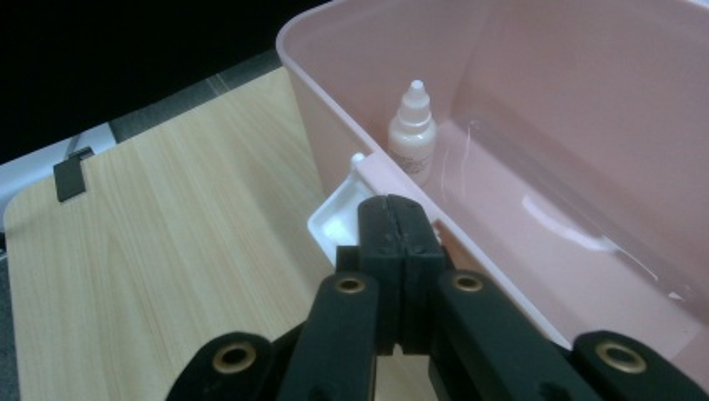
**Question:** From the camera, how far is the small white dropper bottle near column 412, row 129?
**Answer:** Approximately 217 mm

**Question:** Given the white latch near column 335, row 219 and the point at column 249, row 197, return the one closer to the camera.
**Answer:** The white latch near column 335, row 219

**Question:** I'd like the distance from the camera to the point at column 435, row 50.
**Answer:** Approximately 236 mm

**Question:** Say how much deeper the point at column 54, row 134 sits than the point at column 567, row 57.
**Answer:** Approximately 261 mm

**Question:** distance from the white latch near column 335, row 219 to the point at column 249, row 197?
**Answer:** Approximately 155 mm

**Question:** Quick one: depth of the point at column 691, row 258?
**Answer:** Approximately 204 mm

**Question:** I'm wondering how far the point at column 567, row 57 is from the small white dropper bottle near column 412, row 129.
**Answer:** Approximately 100 mm

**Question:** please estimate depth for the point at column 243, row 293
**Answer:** Approximately 232 mm

